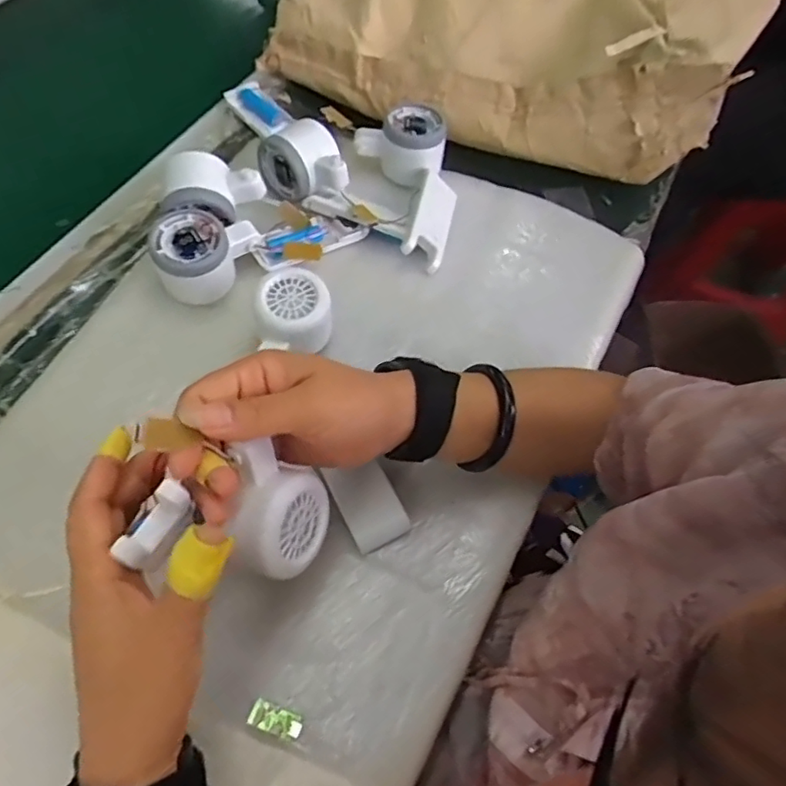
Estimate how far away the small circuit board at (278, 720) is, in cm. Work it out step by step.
Opposite edges: (250, 710), (301, 732)
Physical size ≈ 3.3 cm
Size in the image = sqrt((301 - 250)^2 + (732 - 710)^2) = 56 px
Focal length ≈ 600 px
Distance from the camera = focal length * physical size / size in the image = 600 * 3.3 / 56 = 35.4 cm
